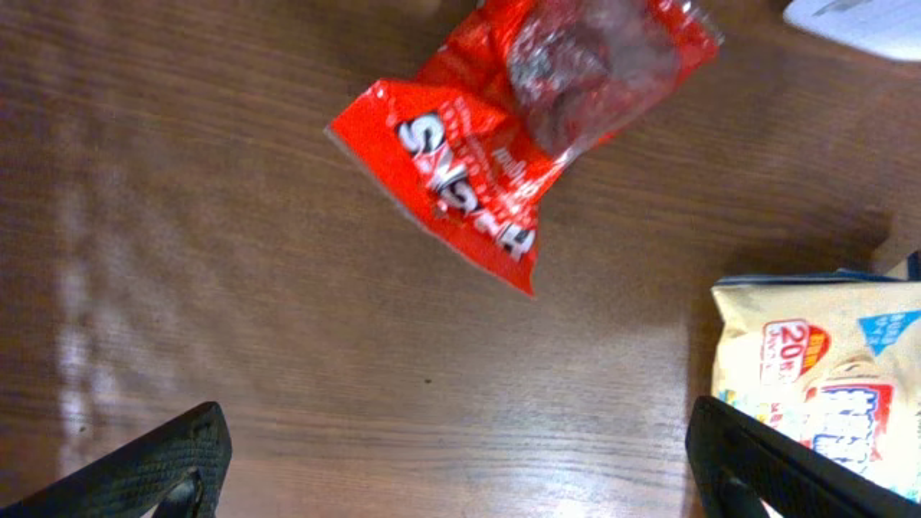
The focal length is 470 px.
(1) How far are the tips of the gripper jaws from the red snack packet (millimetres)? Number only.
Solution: 153
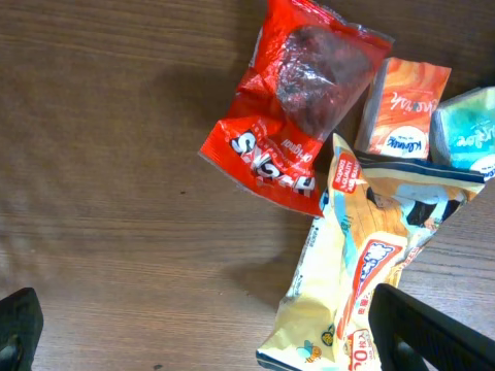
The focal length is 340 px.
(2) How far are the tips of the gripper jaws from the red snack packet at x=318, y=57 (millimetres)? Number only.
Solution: 209
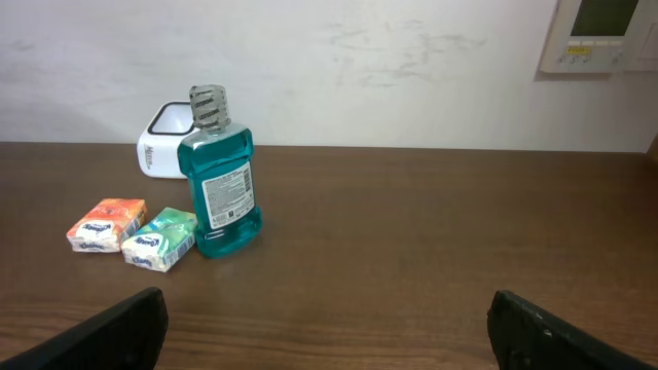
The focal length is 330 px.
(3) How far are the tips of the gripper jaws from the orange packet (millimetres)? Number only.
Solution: 359
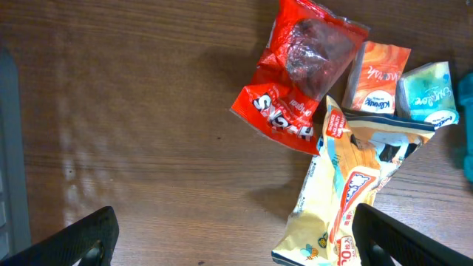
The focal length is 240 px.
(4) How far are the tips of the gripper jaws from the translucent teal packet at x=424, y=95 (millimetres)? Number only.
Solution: 286
